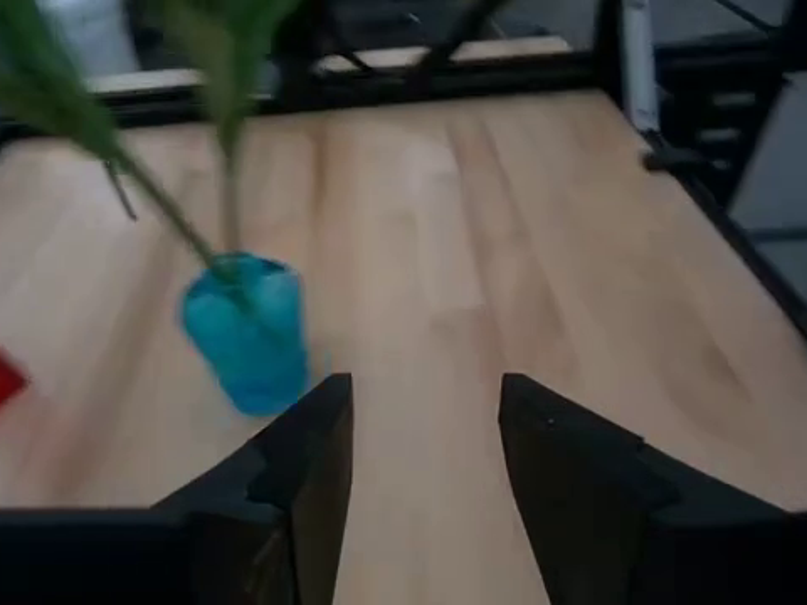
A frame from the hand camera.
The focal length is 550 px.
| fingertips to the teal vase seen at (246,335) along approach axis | 17.9 cm. |
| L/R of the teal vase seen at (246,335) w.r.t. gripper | Left. |
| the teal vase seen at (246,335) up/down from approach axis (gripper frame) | Down: 6.1 cm. |
